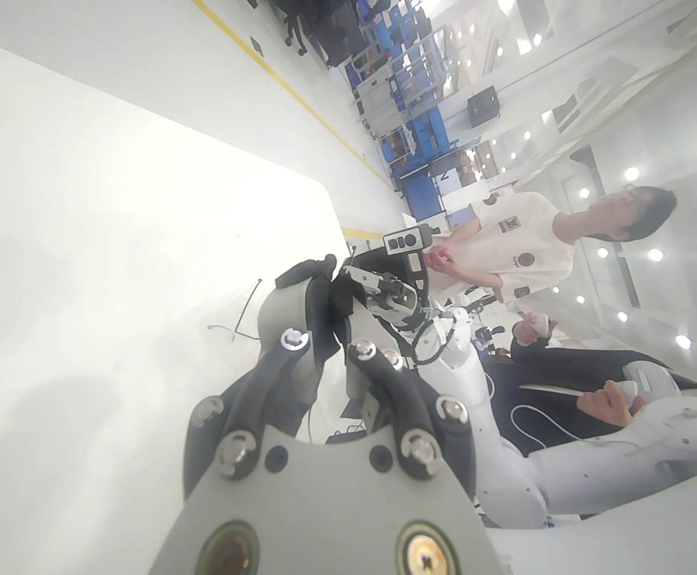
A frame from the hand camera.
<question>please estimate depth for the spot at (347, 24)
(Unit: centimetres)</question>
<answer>Roughly 304.4 cm from the viewpoint.</answer>
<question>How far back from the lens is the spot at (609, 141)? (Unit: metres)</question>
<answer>Somewhere near 4.230 m.</answer>
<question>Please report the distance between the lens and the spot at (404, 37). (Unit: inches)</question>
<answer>The spot at (404, 37) sits about 164.6 in away.</answer>
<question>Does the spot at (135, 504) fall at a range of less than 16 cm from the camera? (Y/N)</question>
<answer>N.</answer>
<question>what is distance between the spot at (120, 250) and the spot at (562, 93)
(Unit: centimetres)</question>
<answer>I get 638.4 cm.</answer>
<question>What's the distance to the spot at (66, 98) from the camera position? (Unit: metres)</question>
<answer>I'd say 0.271 m.</answer>
